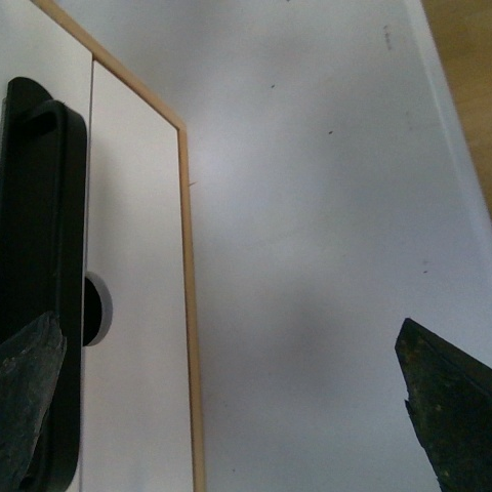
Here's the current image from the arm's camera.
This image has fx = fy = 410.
The handle: still ahead of the fingertips after they advance 4 cm in the direction they face?
[1] Yes
[2] No
[1]
left/right distance from the fingertips to the handle
[1] right: 7 cm
[2] left: 7 cm
[2]
